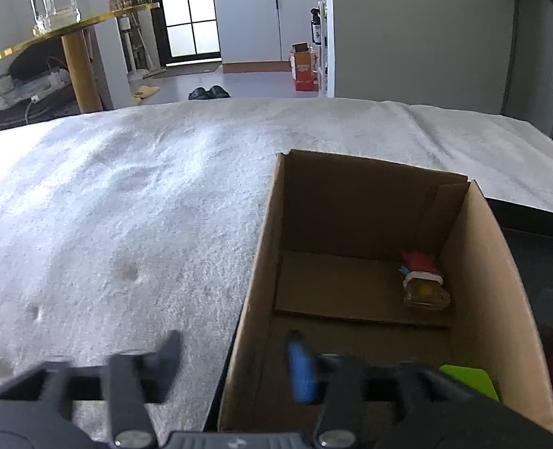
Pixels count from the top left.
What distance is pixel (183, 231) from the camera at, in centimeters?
33.4 cm

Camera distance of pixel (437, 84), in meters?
1.416 m

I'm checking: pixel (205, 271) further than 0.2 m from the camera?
yes

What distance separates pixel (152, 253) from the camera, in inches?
12.1 in

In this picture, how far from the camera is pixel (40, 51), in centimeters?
119.8 cm

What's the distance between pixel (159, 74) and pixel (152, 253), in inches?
119.0 in

